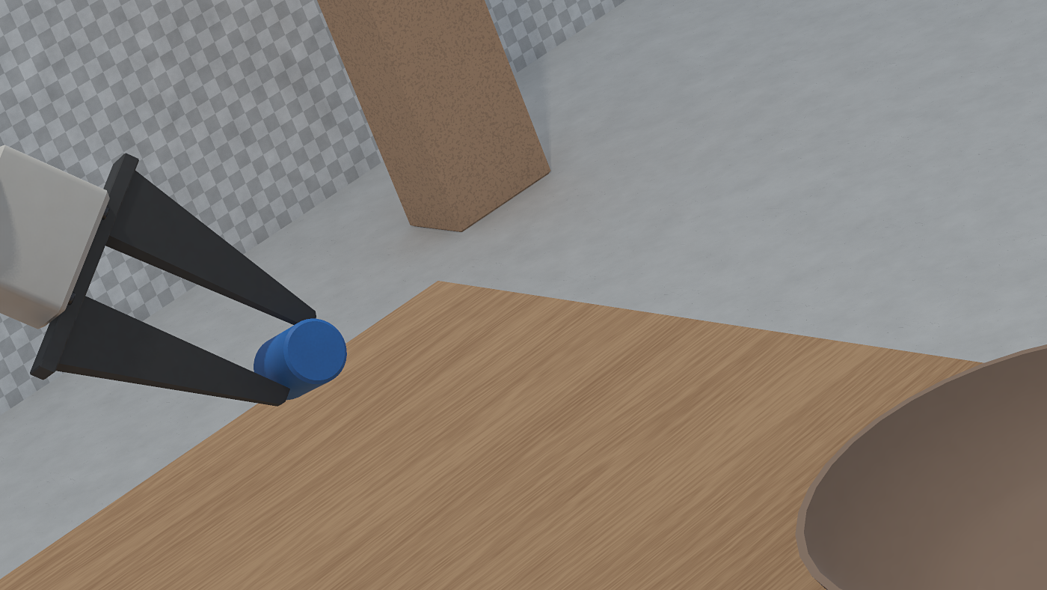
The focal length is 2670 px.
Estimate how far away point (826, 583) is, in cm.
86.1
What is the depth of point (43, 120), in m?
4.09
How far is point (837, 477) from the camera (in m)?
0.93
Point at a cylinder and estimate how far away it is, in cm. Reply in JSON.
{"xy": [303, 356], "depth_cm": 97.2}
